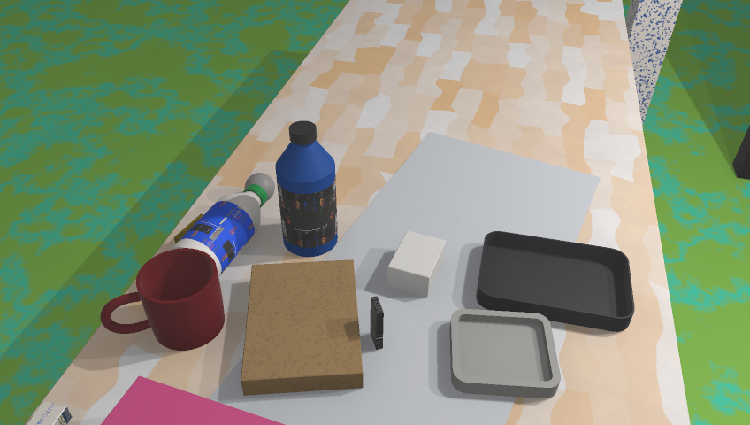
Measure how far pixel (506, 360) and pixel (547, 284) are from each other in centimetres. about 13 cm
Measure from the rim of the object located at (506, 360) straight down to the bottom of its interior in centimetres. about 1 cm
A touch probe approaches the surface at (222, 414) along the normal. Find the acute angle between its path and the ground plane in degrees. about 90 degrees
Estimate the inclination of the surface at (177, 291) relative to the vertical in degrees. about 3 degrees
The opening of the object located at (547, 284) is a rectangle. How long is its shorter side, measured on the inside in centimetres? about 11 cm
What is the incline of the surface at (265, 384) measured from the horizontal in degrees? about 90 degrees
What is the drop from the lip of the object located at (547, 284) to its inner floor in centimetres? about 2 cm
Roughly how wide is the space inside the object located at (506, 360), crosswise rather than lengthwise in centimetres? about 8 cm
